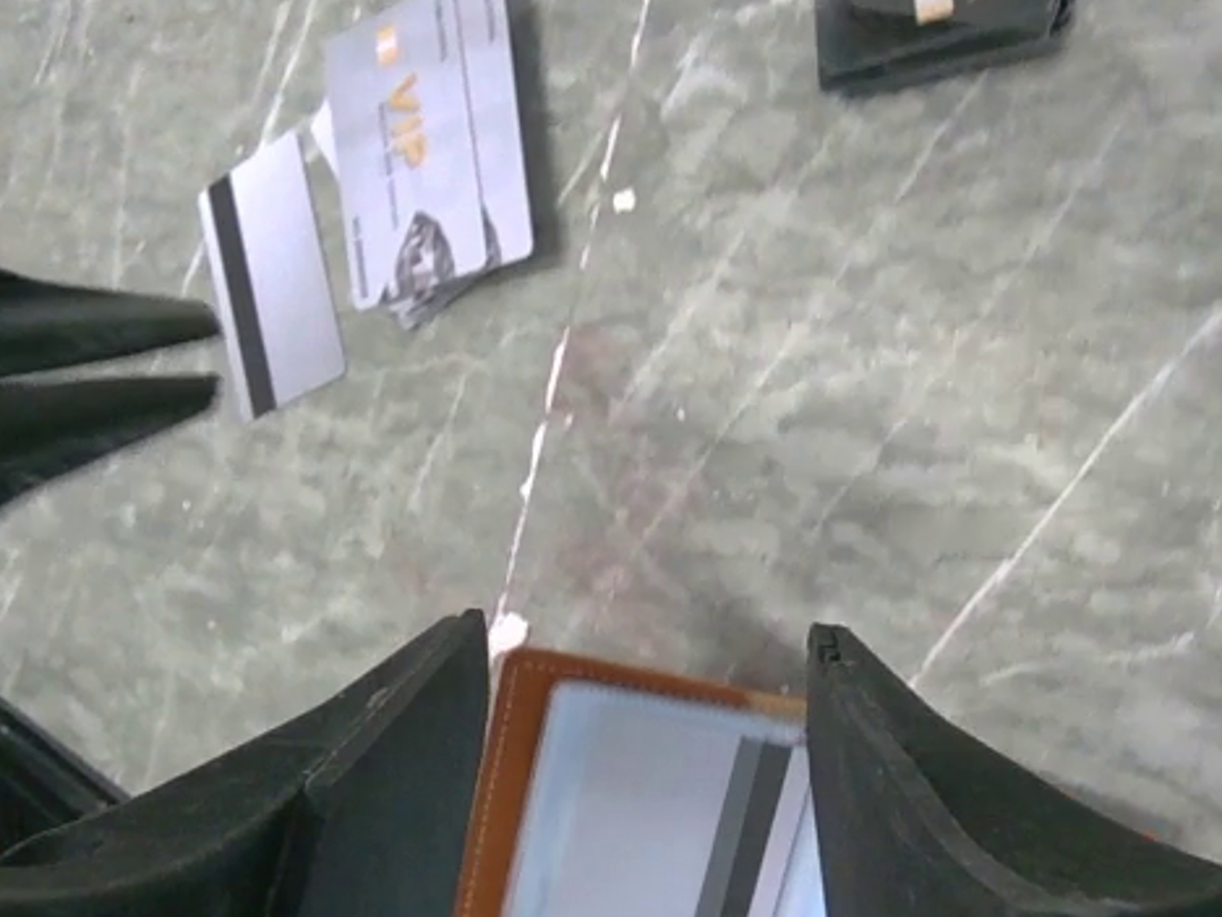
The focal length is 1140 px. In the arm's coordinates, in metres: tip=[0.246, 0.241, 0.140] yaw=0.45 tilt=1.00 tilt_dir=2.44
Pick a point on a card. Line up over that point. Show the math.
Card: at (413, 212)
Going straight down, the gripper lands at: (969, 586)
Offset right in the picture ≈ -0.161 m
Offset up in the picture ≈ 0.104 m
Picture right, in the arm's axes = (cos(yaw), sin(yaw)) = (cos(0.45), sin(0.45)) = (0.900, 0.435)
Picture up, in the arm's axes = (-sin(yaw), cos(yaw)) = (-0.435, 0.900)
Move = offset right × picture right + offset up × picture up = -0.161 × (0.900, 0.435) + 0.104 × (-0.435, 0.900) = (-0.190, 0.024) m
Target = tip + move = (0.246, 0.241) + (-0.190, 0.024) = (0.056, 0.265) m
Length of the move = √((-0.190)² + 0.024²) = 0.192 m
Lined up before the move (within 0.02 m)? 0.192 ≥ 0.02, so no
